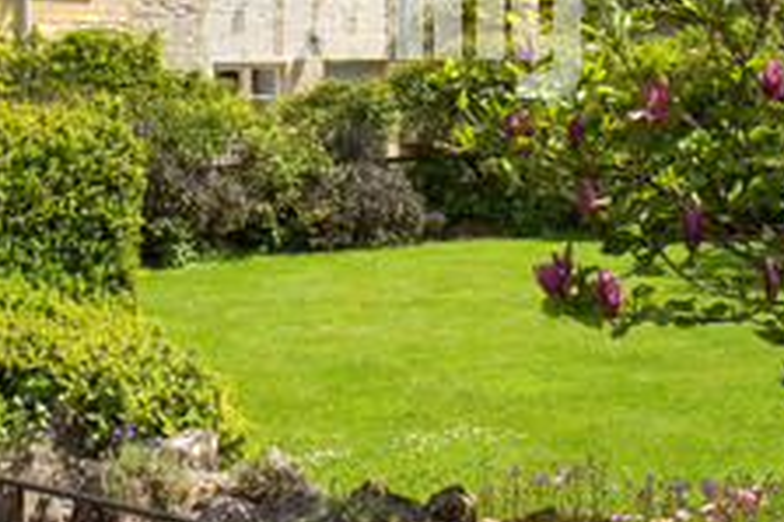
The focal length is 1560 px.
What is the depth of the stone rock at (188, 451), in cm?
603.9
